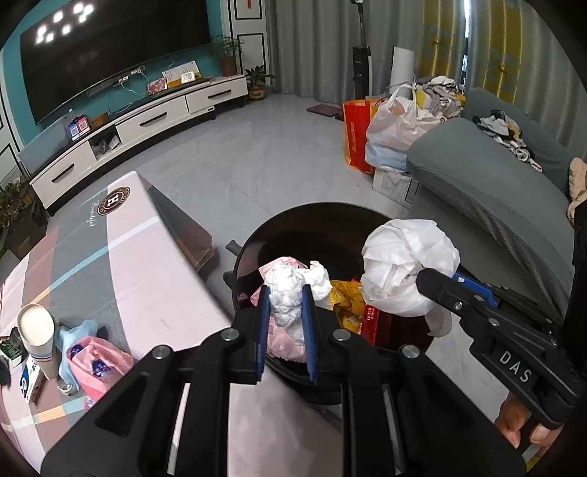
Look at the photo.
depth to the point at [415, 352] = 0.06m.
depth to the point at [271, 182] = 1.04m.
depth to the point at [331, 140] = 1.32m.
